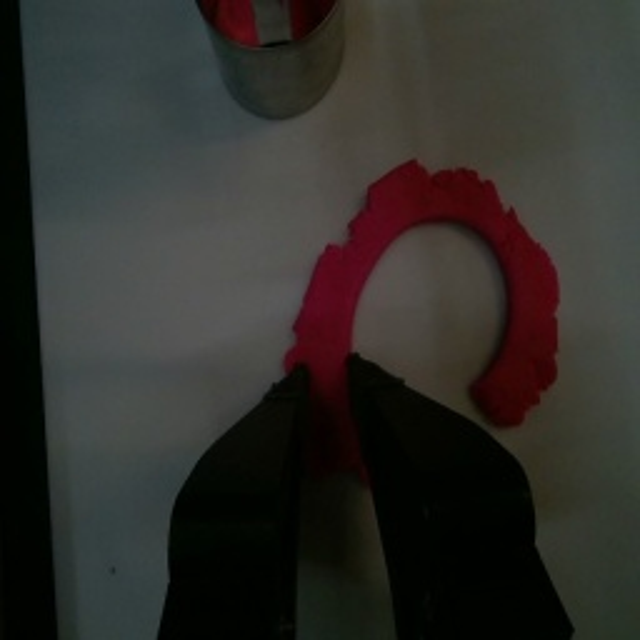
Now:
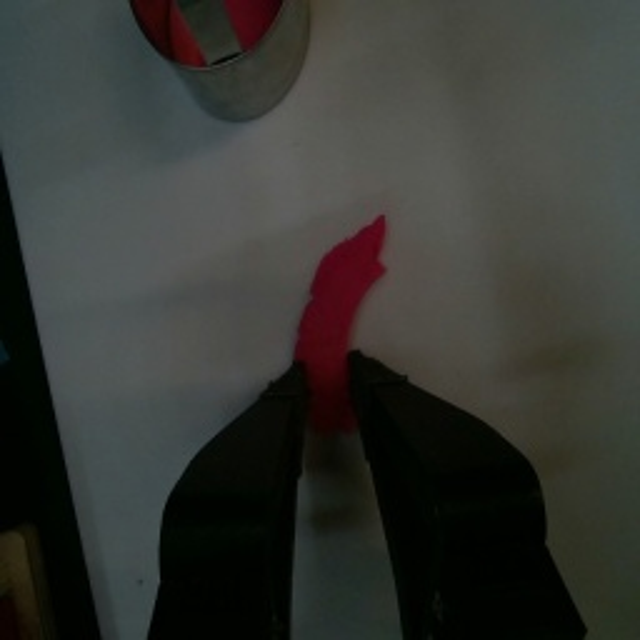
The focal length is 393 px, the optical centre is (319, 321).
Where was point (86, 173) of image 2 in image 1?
[115, 145]
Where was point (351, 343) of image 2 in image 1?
[353, 340]
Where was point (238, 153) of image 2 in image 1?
[264, 152]
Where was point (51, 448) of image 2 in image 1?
[36, 408]
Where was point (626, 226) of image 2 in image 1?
[595, 268]
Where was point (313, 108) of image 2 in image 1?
[335, 126]
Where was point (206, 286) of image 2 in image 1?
[220, 266]
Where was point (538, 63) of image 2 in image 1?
[526, 125]
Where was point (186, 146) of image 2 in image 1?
[216, 138]
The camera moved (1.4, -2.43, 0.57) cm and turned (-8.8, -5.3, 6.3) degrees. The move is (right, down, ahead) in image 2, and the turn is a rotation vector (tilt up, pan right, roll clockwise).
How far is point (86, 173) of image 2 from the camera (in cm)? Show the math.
In image 1: (115, 145)
Lens distortion: small, but non-square pixels can throw off triangulation
Depth ≈ 13.9 cm
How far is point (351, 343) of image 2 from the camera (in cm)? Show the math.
In image 1: (353, 340)
Lens distortion: small
Without the rotation = (353, 340) rotated by (8.8, 5.3, -6.3) degrees = (389, 273)
Disparity in y = 273 - 343 = -70 px
Pixels from centre = 273 - 321 = -48 px
Depth = (focal length · move down - pixels from centre · move ahead) / disparity = (393 · (-2.43) - (-48) · 0.57) / (-70) = (-954.99 - (-27.36)) / (-70) = -927.63 / (-70) = 13.3 cm
